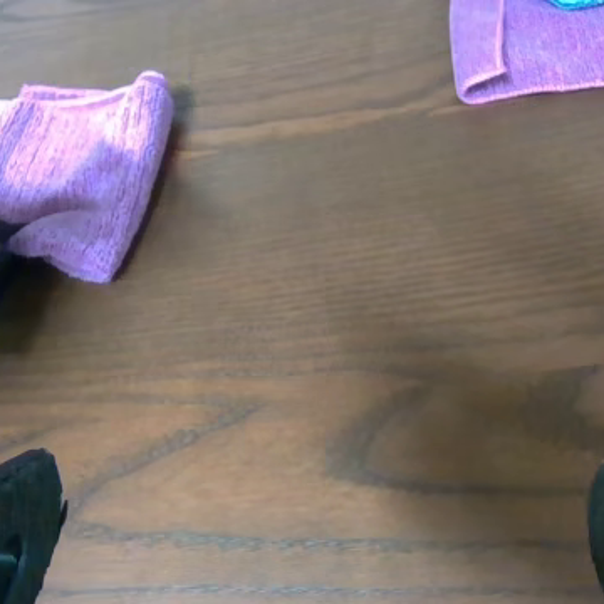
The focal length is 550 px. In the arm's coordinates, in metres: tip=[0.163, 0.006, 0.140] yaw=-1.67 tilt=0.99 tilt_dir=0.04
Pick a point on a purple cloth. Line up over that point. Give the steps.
Purple cloth: pixel (532, 47)
Going straight down, the gripper lands at: (396, 574)
Offset right in the image ≈ 0.107 m
Offset up in the image ≈ 0.302 m
Image right, in the arm's axes = (cos(yaw), sin(yaw)) = (cos(-1.67), sin(-1.67)) = (-0.099, -0.995)
Image up, in the arm's axes = (-sin(yaw), cos(yaw)) = (0.995, -0.099)
Move = offset right × image right + offset up × image up = 0.107 × (-0.099, -0.995) + 0.302 × (0.995, -0.099) = (0.290, -0.136) m
Goal = tip + move = (0.163, 0.006) + (0.290, -0.136) = (0.453, -0.130) m
Distance to move = √(0.290² + (-0.136)²) = 0.320 m
Lined up before moving (within 0.02 m)? 0.320 ≥ 0.02, so no
